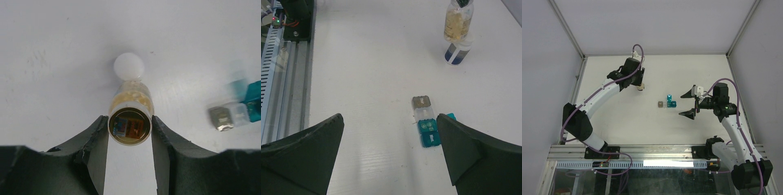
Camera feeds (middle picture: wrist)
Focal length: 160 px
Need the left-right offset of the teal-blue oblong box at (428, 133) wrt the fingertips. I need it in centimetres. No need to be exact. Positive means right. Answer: +8
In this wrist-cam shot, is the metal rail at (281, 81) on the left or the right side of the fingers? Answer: left
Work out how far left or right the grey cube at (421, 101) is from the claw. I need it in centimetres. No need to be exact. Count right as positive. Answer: +7
